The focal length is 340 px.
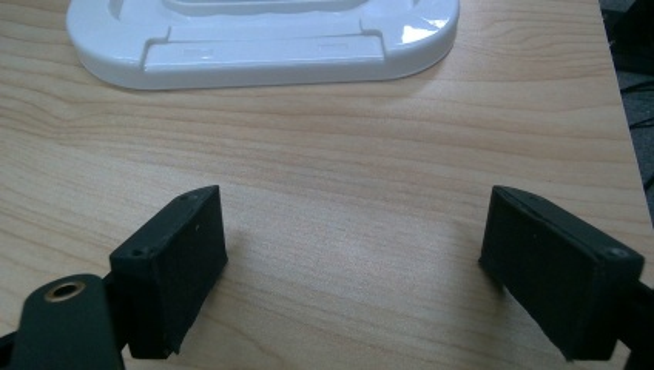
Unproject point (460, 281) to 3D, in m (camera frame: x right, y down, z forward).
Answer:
(0.040, 0.029, 0.099)

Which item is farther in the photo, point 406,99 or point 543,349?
point 406,99

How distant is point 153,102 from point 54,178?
0.141ft

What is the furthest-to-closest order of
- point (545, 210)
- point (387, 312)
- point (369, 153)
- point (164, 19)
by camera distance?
point (164, 19), point (369, 153), point (387, 312), point (545, 210)

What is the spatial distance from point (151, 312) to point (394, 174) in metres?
0.083

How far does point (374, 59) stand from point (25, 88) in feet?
0.464

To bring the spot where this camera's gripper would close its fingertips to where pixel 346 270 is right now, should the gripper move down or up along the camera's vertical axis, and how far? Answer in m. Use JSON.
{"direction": "down", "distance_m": 0.019}

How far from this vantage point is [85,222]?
0.107m

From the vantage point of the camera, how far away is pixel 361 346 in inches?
3.55

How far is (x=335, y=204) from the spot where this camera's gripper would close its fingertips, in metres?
0.006

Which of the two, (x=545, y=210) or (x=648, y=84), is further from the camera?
(x=648, y=84)

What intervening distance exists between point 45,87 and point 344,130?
12.4 centimetres

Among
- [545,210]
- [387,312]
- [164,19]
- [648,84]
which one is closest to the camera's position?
[545,210]

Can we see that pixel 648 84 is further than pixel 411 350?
Yes

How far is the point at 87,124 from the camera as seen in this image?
127mm

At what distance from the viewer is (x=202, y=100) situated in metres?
0.132

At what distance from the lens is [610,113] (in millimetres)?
129

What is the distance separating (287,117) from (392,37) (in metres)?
0.053

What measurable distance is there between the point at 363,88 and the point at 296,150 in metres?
0.039

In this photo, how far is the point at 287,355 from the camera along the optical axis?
89 millimetres

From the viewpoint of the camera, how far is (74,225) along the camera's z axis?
0.351ft

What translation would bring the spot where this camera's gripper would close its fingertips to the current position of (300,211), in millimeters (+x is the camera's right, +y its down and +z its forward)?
(-17, 2, -3)

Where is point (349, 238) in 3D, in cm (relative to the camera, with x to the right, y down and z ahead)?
(0.7, 1.7, 10.5)

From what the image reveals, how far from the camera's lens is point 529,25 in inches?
6.10

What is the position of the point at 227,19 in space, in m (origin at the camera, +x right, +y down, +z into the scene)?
(-0.043, -0.072, 0.145)

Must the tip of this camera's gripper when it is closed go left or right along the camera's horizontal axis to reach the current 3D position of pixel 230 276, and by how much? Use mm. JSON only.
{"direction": "left", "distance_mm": 37}

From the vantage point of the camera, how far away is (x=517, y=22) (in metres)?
0.156
